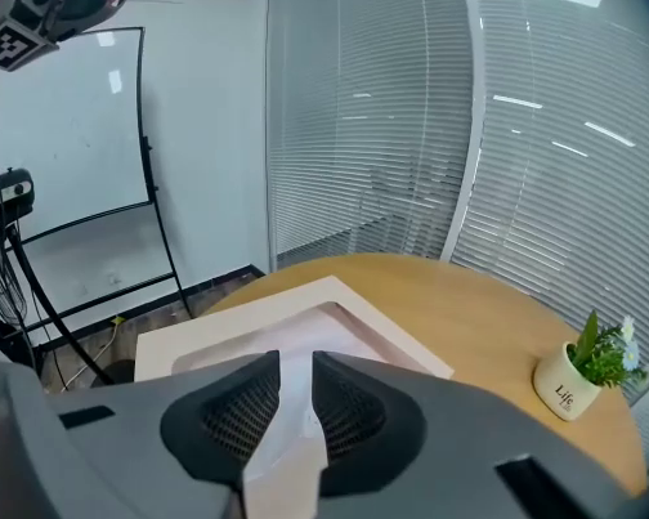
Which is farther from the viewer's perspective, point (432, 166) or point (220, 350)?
point (432, 166)

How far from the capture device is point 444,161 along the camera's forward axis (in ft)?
1.895

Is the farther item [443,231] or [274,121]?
[274,121]

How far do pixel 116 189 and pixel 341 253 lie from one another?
114.0cm

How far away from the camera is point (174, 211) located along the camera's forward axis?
100.4cm

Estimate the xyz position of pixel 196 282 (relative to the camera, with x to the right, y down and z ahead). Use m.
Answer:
(-0.976, 0.186, 1.290)

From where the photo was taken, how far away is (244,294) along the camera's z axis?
0.340 meters

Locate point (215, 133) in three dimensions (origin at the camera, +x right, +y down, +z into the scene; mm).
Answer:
(-686, -837, 1007)

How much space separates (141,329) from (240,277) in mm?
887

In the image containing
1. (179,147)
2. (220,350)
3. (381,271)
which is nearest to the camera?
(220,350)

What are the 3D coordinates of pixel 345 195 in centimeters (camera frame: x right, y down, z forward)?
(10.1, -29.3, 87.1)

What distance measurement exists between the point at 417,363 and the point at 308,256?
3.249ft

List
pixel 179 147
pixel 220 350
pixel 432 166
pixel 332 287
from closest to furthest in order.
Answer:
pixel 220 350 → pixel 332 287 → pixel 432 166 → pixel 179 147

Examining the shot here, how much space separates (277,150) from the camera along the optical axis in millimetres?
1059

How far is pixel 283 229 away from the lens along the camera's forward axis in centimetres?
123.4

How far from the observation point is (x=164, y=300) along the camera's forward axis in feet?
3.815

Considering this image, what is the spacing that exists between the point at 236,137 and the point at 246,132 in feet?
0.265

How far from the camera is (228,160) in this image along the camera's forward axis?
1142 mm

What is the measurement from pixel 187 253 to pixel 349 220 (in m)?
1.122

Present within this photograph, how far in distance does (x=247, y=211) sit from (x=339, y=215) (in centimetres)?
82.0

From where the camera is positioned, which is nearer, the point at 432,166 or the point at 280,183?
the point at 432,166

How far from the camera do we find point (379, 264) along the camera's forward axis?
51.4 centimetres

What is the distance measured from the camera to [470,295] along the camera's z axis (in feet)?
1.376
